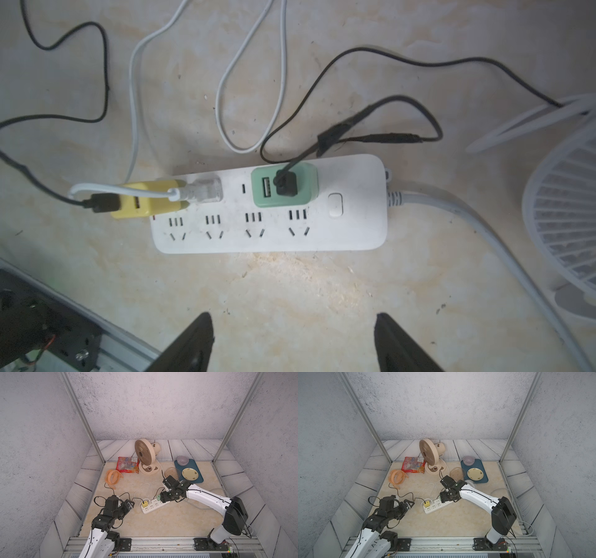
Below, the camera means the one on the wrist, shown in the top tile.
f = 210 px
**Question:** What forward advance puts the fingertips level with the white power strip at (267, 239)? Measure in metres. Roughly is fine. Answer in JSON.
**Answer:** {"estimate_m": 0.09}

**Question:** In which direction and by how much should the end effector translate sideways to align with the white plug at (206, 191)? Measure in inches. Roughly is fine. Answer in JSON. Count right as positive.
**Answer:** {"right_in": -3}

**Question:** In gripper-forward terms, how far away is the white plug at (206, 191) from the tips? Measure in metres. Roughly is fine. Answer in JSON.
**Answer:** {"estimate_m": 0.10}

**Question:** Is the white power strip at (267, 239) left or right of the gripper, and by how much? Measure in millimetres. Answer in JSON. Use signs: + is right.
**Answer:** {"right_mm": -26}

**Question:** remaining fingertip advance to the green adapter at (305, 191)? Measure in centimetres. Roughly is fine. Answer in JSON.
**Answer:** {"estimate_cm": 6}

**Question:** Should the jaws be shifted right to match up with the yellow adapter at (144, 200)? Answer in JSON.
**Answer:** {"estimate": false}

